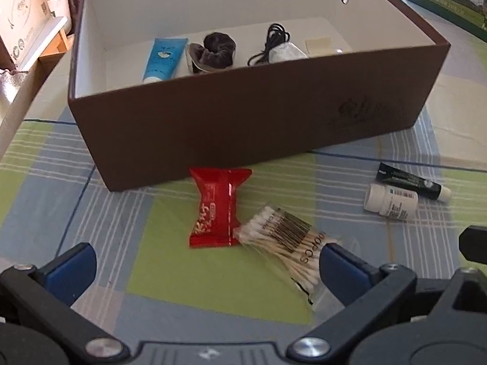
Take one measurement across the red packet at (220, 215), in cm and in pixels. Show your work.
Physical size ≈ 6.5 cm
Opposite edges: (220, 169), (220, 246)
Size in the image = 246 − 169 = 77 px
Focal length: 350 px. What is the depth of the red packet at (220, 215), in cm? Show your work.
Depth = focal length × physical size ÷ size in the image = 350 × 6.5 ÷ 77 = 29.5 cm
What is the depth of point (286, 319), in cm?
24.7
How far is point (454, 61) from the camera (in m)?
0.445
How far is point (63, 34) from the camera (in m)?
1.307
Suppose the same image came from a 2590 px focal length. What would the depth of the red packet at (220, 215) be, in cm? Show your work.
Depth = focal length × physical size ÷ size in the image = 2590 × 6.5 ÷ 77 = 218.6 cm
